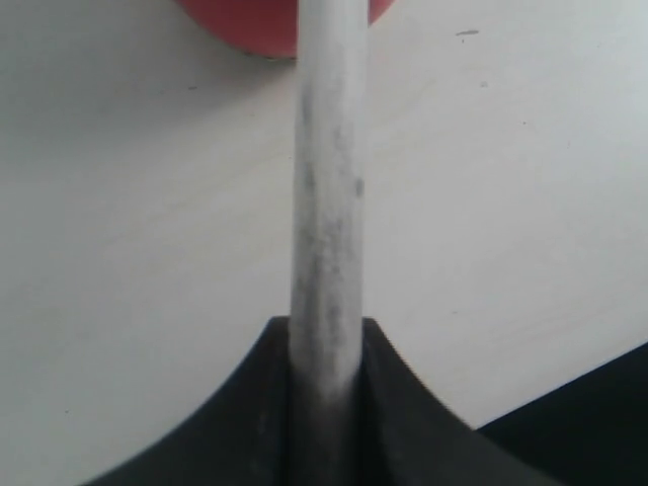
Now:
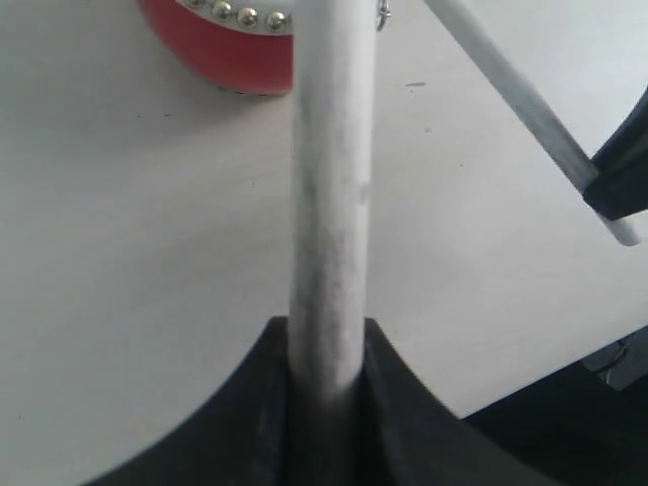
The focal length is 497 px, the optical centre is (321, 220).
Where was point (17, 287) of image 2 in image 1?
[48, 281]
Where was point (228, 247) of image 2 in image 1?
[264, 230]
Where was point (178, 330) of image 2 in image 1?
[217, 321]
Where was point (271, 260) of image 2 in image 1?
hidden
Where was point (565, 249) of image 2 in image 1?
[646, 214]
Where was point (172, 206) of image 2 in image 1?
[202, 188]
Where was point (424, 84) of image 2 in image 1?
[477, 31]
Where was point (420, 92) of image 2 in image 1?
[473, 41]
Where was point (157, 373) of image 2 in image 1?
[198, 366]
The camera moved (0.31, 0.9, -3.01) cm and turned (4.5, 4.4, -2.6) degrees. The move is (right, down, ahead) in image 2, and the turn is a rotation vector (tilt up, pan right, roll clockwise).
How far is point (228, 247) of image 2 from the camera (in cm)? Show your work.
Same point in image 1: (264, 230)
Lens distortion: small
Without the rotation = (264, 230) rotated by (-4.5, -4.4, 2.6) degrees = (223, 266)
Disparity in y = 266 - 247 = 19 px
Pixels from centre = 266 - 220 = 46 px
Depth = (focal length * move down - pixels from centre * move ahead) / disparity = (497 * 0.9 - 46 * (-3.01)) / 19 = (447.3 - (-138.46)) / 19 = 585.76 / 19 = 30.8 cm
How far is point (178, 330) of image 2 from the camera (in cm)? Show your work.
Same point in image 1: (217, 321)
Lens distortion: small
Without the rotation = (217, 321) rotated by (-4.5, -4.4, 2.6) degrees = (168, 359)
Disparity in y = 359 - 330 = 29 px
Pixels from centre = 359 - 220 = 139 px
Depth = (focal length * move down - pixels from centre * move ahead) / disparity = (497 * 0.9 - 139 * (-3.01)) / 29 = (447.3 - (-418.39)) / 29 = 865.69 / 29 = 29.9 cm
